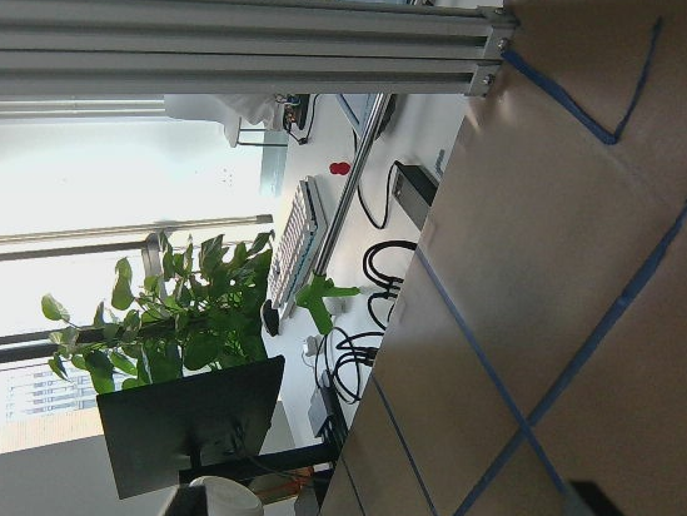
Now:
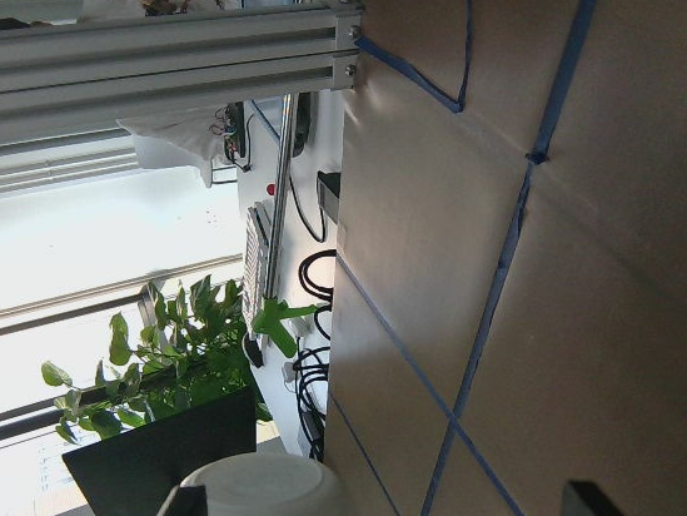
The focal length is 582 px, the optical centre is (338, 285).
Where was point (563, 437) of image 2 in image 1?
[657, 463]
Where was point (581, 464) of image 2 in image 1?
[671, 490]
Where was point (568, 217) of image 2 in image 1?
out of view
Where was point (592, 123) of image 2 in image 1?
out of view
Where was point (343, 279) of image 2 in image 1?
[419, 274]
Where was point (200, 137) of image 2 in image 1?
[251, 99]
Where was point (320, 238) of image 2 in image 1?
[380, 224]
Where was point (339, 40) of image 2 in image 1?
[488, 50]
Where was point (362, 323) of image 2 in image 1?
[432, 318]
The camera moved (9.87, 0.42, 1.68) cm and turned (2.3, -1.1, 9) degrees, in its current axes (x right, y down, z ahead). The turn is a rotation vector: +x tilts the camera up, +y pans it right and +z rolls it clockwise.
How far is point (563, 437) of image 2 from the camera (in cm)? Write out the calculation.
Match in image 1: (657, 463)
Lens distortion: small
Corrected for the turn = (657, 463) rotated by (-2.3, 1.1, -9) degrees = (702, 436)
Parallax in x = 702 - 563 = 139 px
Pixels from centre = 702 - 338 = 364 px
Depth = (focal length · move right - pixels from centre · move ahead) / parallax = (582 · 9.87 - 364 · 1.68) / 139 = (5744.34 - 611.52) / 139 = 5132.82 / 139 = 36.9 cm
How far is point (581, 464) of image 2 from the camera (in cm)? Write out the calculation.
Match in image 1: (671, 490)
Lens distortion: small
Corrected for the turn = (671, 490) rotated by (-2.3, 1.1, -9) degrees = (721, 462)
Parallax in x = 721 - 581 = 140 px
Pixels from centre = 721 - 338 = 383 px
Depth = (focal length · move right - pixels from centre · move ahead) / parallax = (582 · 9.87 - 383 · 1.68) / 140 = (5744.34 - 643.44) / 140 = 5100.9 / 140 = 36.4 cm
